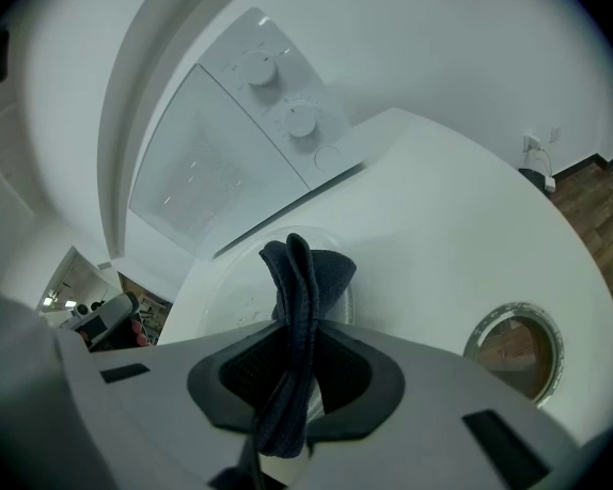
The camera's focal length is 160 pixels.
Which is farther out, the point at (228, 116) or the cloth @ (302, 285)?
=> The point at (228, 116).
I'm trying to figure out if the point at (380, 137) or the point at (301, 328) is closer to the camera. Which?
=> The point at (301, 328).
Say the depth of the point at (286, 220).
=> 28.1 centimeters.
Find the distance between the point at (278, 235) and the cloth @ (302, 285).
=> 16.3 centimeters.
